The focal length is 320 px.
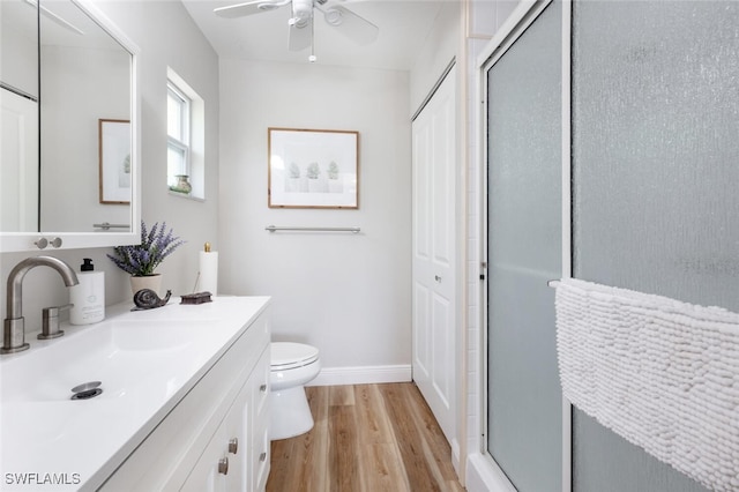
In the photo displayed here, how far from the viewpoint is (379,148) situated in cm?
247

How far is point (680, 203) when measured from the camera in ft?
1.92

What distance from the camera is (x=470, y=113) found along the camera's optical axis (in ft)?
4.81

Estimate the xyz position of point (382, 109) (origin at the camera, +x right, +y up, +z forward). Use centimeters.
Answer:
(10, 105, 246)

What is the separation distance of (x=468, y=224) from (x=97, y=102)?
147cm

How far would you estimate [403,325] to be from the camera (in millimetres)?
2512

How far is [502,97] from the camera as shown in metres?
1.27

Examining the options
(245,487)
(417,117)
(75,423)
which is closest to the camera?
(75,423)

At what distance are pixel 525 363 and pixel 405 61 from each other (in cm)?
217

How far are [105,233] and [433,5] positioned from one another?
195cm

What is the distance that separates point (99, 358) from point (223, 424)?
1.38 ft

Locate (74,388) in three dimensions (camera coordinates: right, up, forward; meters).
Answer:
(-0.69, -0.34, 0.75)

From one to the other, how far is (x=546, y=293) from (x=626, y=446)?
41 cm

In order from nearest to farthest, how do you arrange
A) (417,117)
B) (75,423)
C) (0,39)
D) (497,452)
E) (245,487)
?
(75,423) → (0,39) → (245,487) → (497,452) → (417,117)

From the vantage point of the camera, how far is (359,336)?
247cm

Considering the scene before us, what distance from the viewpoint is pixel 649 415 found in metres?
0.57

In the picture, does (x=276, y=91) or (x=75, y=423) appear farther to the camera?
(x=276, y=91)

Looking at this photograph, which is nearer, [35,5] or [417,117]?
[35,5]

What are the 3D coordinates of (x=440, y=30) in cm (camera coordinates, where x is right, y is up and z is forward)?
(40, 122, 181)

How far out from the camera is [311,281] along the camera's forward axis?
2.43 m

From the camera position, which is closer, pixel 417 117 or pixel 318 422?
pixel 318 422

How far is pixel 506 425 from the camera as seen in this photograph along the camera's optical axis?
1241 millimetres

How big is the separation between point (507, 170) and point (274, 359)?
5.01ft
